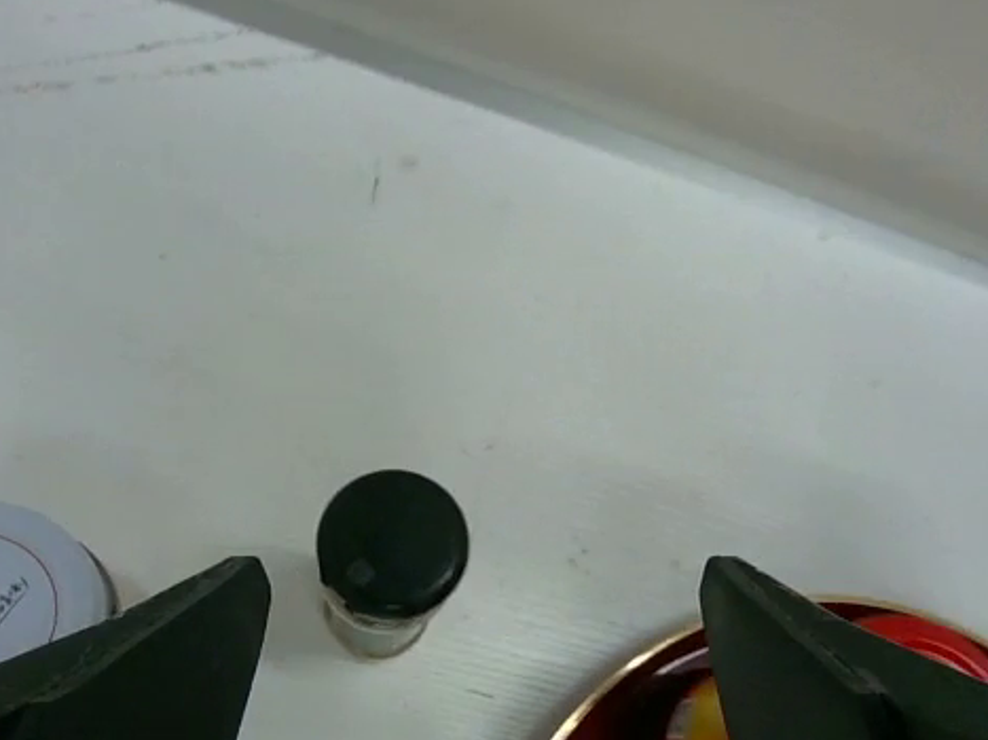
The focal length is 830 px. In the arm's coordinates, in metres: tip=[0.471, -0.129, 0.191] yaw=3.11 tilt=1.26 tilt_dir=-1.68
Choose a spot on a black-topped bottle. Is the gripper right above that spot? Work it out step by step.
Black-topped bottle: at (392, 542)
Spot straight below the gripper: (385, 694)
Offset right in the image ≈ -0.010 m
Offset up in the image ≈ 0.027 m
Image right, in the arm's axes = (cos(yaw), sin(yaw)) = (cos(3.11), sin(3.11)) = (-1.000, 0.032)
Image up, in the arm's axes = (-sin(yaw), cos(yaw)) = (-0.032, -1.000)
Move = offset right · image right + offset up · image up = -0.010 · (-1.000, 0.032) + 0.027 · (-0.032, -1.000) = (0.009, -0.027) m
New position = tip + move = (0.471, -0.129) + (0.009, -0.027) = (0.480, -0.156) m
Distance to move = √(0.009² + (-0.027)²) = 0.028 m
Lined up (within 0.02 m)? 0.028 ≥ 0.02, so no
